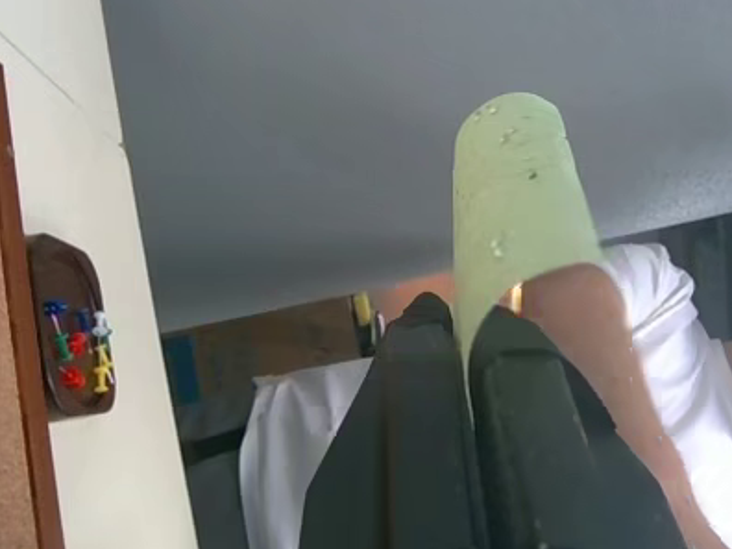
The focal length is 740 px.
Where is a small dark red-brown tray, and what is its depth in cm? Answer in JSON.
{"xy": [60, 268], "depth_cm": 35.7}
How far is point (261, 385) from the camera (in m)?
0.88
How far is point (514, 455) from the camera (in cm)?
6.3
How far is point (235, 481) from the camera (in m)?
0.82
